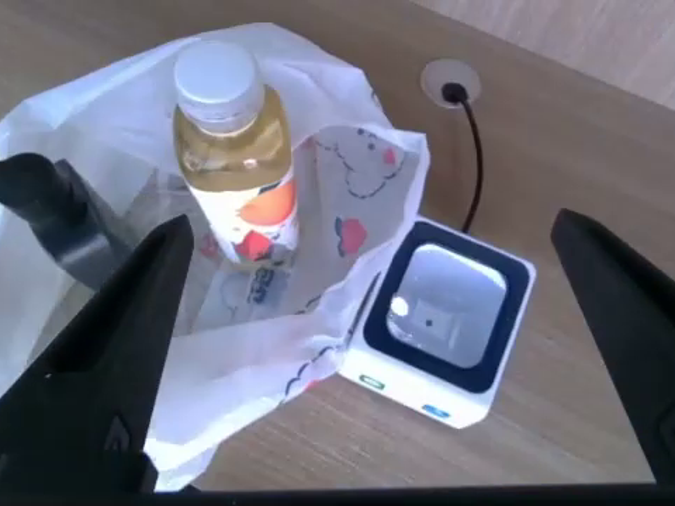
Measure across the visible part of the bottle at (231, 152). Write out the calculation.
Real span ≈ 5.7 cm
Opposite edges: (179, 160), (289, 145)
Span in the image = √((289 − 179)² + (160 − 145)²) = 111 px
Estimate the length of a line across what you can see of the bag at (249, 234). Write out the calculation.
Real span ≈ 24.3 cm
Opposite edges: (151, 49), (325, 377)
Span in the image = √((325 − 151)² + (377 − 49)²) = 371 px
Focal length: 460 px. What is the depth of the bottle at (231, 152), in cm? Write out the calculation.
Distance = focal length × real span ÷ span in the image = 460 × 5.7 ÷ 111 = 23.6 cm
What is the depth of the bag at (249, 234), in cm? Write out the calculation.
Distance = focal length × real span ÷ span in the image = 460 × 24.3 ÷ 371 = 30.1 cm
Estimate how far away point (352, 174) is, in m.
0.350
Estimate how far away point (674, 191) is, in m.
0.409
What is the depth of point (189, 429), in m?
0.239
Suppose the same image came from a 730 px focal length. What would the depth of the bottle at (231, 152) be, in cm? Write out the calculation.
Distance = focal length × real span ÷ span in the image = 730 × 5.7 ÷ 111 = 37.5 cm
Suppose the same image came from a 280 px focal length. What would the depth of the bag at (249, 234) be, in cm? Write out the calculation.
Distance = focal length × real span ÷ span in the image = 280 × 24.3 ÷ 371 = 18.3 cm
